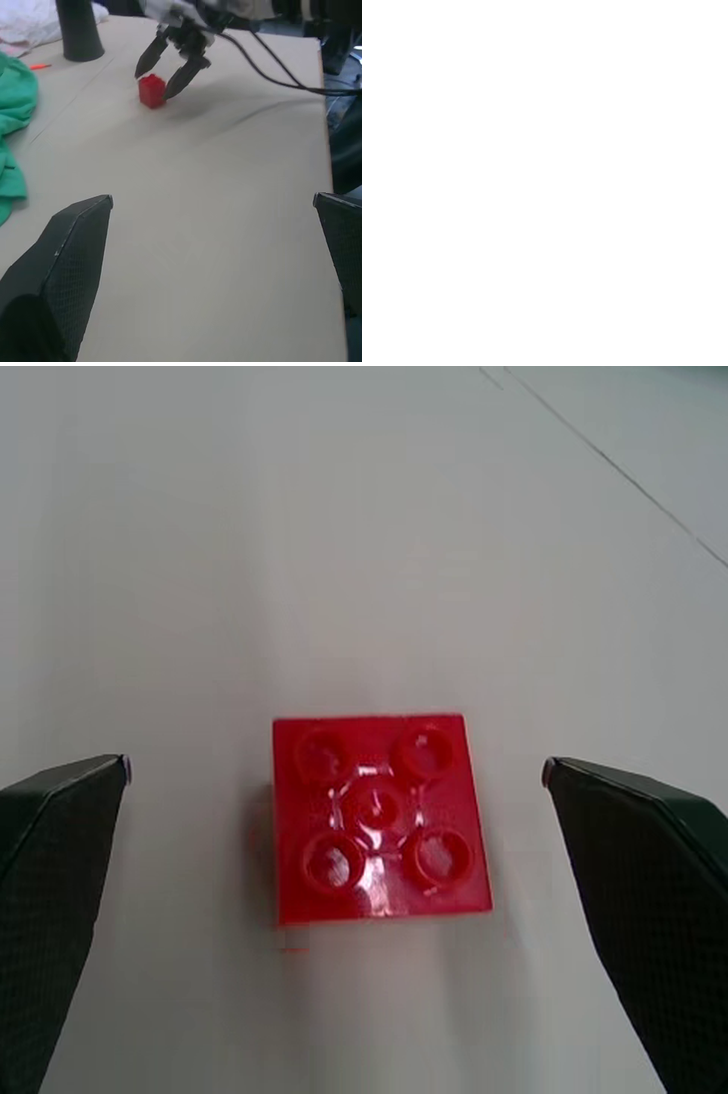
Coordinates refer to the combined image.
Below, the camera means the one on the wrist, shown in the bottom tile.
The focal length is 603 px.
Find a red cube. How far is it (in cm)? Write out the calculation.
Location: (381, 817)
Endpoints: (275, 822), (478, 809)
Apparent span = sqrt((478 - 275)^2 + (822 - 809)^2) = 203 px
Physical span ≈ 3.3 cm
Depth = focal length * physical span / apparent span = 603 * 3.3 / 203 = 9.8 cm
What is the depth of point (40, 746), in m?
0.126
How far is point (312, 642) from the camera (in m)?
0.143
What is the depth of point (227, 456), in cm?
16.8
